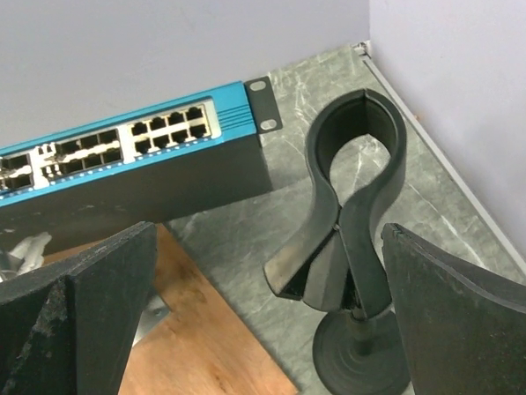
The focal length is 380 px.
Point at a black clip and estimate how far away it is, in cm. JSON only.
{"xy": [325, 272], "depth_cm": 15.6}
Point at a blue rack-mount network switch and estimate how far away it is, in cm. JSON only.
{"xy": [164, 161], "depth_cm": 28.2}
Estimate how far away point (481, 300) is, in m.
0.074
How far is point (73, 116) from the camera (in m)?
0.672
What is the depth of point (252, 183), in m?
0.459
